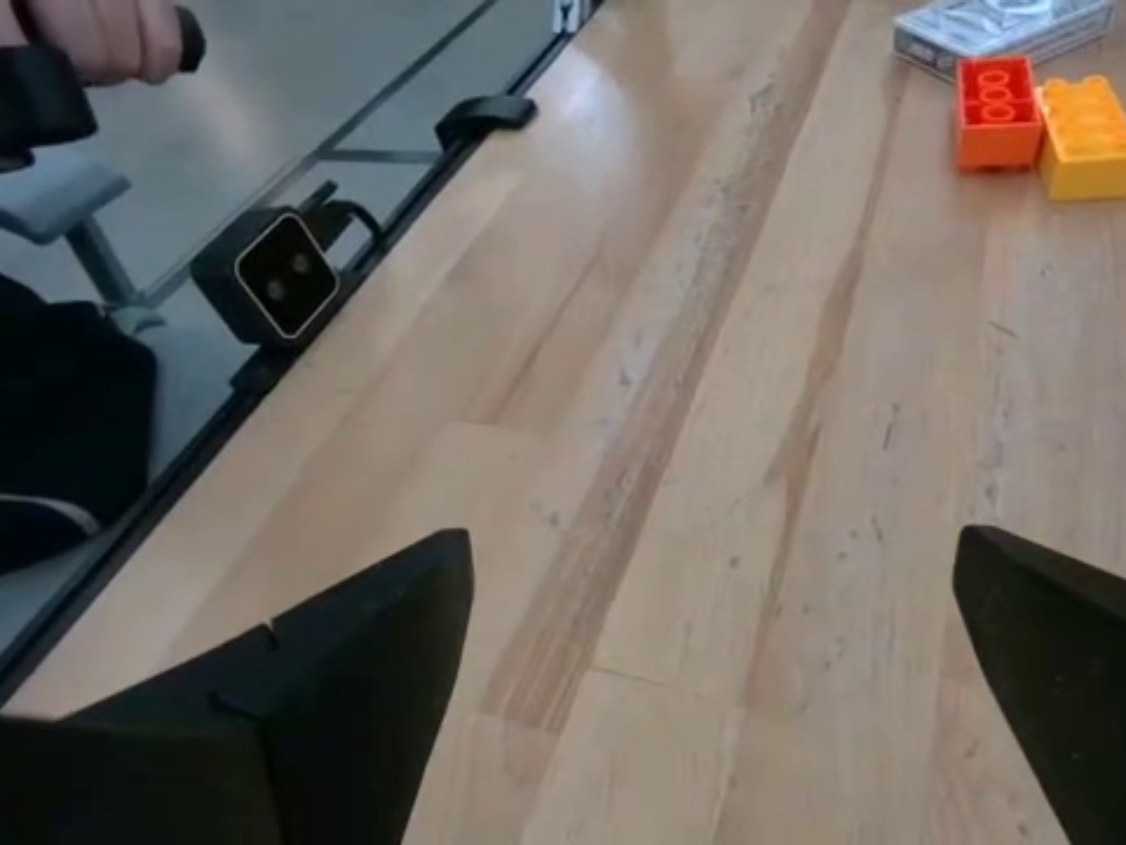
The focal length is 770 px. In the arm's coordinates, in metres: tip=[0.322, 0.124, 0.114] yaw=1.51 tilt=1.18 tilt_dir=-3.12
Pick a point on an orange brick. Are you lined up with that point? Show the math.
Orange brick: pixel (998, 120)
Where the gripper would land, going straight down: (770, 827)
Offset right in the picture ≈ 0.132 m
Offset up in the picture ≈ 0.263 m
Picture right, in the arm's axes = (cos(yaw), sin(yaw)) = (cos(1.51), sin(1.51)) = (0.061, 0.998)
Picture up, in the arm's axes = (-sin(yaw), cos(yaw)) = (-0.998, 0.061)
Move = offset right × picture right + offset up × picture up = 0.132 × (0.061, 0.998) + 0.263 × (-0.998, 0.061) = (-0.254, 0.148) m
Target = tip + move = (0.322, 0.124) + (-0.254, 0.148) = (0.068, 0.272) m
Length of the move = √((-0.254)² + 0.148²) = 0.294 m
Lined up (within 0.02 m)? 0.294 ≥ 0.02, so no
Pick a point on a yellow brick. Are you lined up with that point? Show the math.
Yellow brick: pixel (1091, 165)
Where the gripper would land, going straight down: (770, 827)
Offset right in the picture ≈ 0.159 m
Offset up in the picture ≈ 0.229 m
Picture right, in the arm's axes = (cos(yaw), sin(yaw)) = (cos(1.51), sin(1.51)) = (0.061, 0.998)
Picture up, in the arm's axes = (-sin(yaw), cos(yaw)) = (-0.998, 0.061)
Move = offset right × picture right + offset up × picture up = 0.159 × (0.061, 0.998) + 0.229 × (-0.998, 0.061) = (-0.219, 0.173) m
Target = tip + move = (0.322, 0.124) + (-0.219, 0.173) = (0.103, 0.297) m
Length of the move = √((-0.219)² + 0.173²) = 0.279 m
Lined up (within 0.02 m)? 0.279 ≥ 0.02, so no
